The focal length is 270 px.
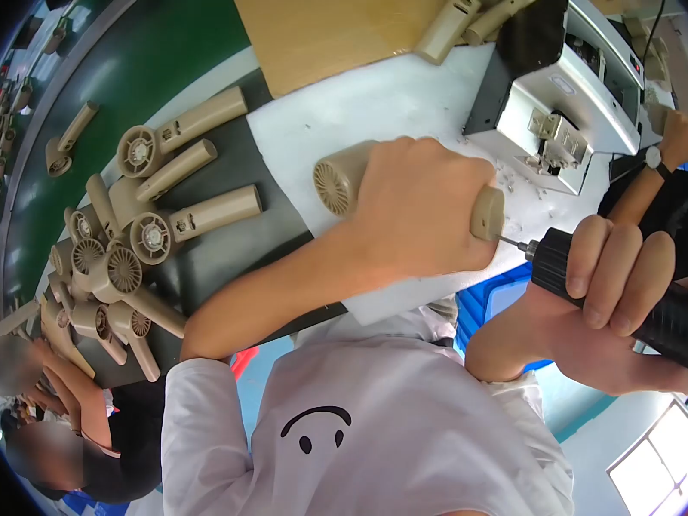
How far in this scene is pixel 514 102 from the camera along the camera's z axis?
0.163 metres

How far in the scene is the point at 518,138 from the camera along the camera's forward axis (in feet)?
0.571

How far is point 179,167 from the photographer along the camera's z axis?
23.0 centimetres

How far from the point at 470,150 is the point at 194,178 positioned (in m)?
0.312

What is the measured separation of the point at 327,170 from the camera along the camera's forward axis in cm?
20.8

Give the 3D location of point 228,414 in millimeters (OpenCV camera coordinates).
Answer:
(-106, 141, 193)

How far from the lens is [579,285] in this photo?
8.3 centimetres

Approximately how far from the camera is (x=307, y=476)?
0.505 feet

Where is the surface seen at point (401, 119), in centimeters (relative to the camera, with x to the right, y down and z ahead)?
(5.8, -14.1, 23.9)

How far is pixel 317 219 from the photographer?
0.270 m

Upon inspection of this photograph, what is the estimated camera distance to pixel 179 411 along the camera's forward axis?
0.177m

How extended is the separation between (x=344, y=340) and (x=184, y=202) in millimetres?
297

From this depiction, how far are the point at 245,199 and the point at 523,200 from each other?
1.052 ft

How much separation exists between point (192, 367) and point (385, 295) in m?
0.222

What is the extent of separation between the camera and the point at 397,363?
30.1cm

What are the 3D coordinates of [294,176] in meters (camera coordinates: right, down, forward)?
(-0.052, -0.083, 0.260)
